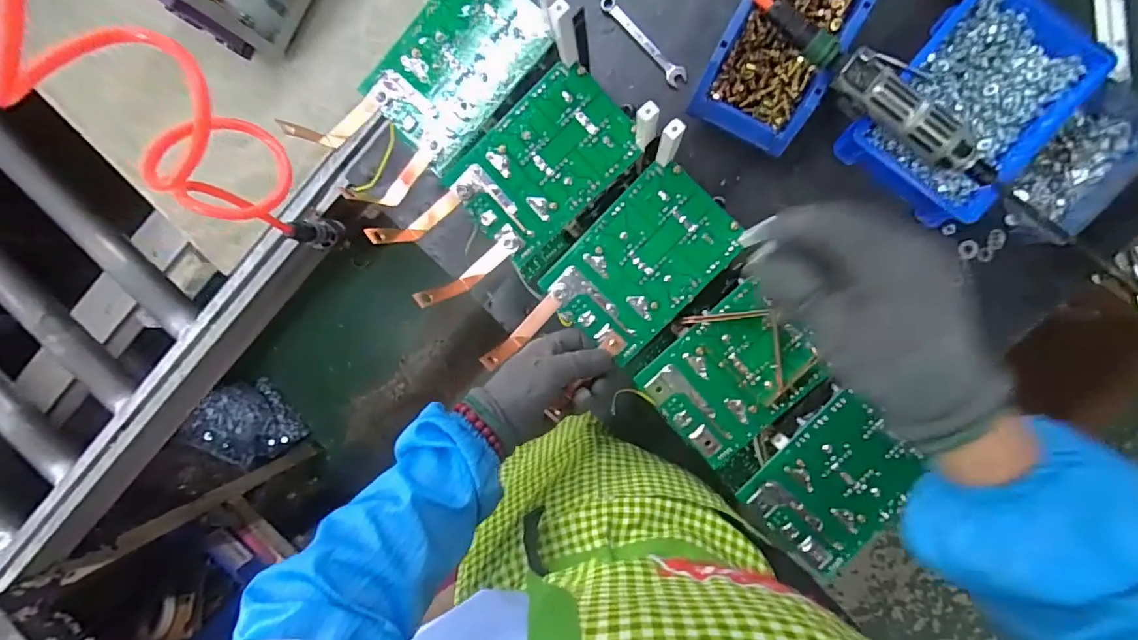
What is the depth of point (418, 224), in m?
0.459
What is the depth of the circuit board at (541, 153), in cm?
45.8
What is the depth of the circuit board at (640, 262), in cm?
45.3
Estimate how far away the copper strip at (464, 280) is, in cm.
46.8
